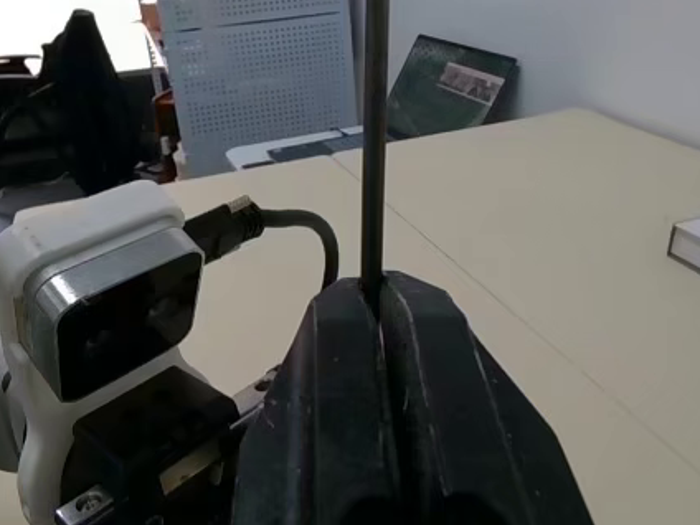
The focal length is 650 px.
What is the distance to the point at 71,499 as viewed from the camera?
17.4 centimetres

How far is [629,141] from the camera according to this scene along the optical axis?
770mm

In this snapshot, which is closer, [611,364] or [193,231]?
[193,231]

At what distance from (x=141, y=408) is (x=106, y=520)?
29mm

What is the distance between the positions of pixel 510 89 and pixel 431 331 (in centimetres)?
100.0

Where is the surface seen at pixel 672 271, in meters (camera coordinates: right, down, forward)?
(0.248, 0.007, 0.516)

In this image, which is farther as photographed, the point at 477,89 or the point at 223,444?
the point at 477,89

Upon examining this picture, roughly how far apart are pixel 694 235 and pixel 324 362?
0.506 m

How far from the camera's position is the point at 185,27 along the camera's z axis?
4.460 ft

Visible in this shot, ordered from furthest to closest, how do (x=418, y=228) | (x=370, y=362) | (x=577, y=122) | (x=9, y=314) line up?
(x=577, y=122) → (x=418, y=228) → (x=9, y=314) → (x=370, y=362)

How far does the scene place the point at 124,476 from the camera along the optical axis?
15.4 cm

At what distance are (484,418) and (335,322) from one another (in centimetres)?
2.1

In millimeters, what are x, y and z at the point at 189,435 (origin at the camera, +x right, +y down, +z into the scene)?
(-42, 45, 167)

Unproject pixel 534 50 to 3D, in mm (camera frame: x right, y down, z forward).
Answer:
(265, -307, 945)

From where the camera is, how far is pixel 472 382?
7.0cm

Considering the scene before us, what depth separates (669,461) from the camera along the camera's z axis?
1.134 ft

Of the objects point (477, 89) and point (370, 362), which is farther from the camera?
point (477, 89)

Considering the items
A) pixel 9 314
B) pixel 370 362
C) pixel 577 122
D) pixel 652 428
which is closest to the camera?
pixel 370 362

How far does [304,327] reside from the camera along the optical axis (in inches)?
3.18

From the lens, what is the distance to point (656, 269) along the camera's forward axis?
1.705 feet

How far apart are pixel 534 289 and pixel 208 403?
37.2cm

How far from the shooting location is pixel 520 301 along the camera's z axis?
0.490 metres
